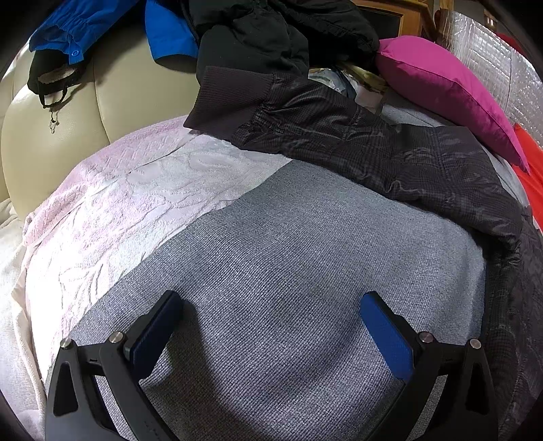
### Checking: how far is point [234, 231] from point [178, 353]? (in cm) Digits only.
9

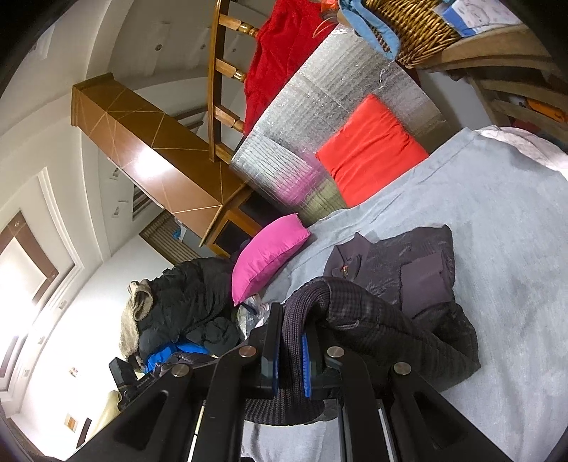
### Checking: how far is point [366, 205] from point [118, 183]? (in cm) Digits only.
356

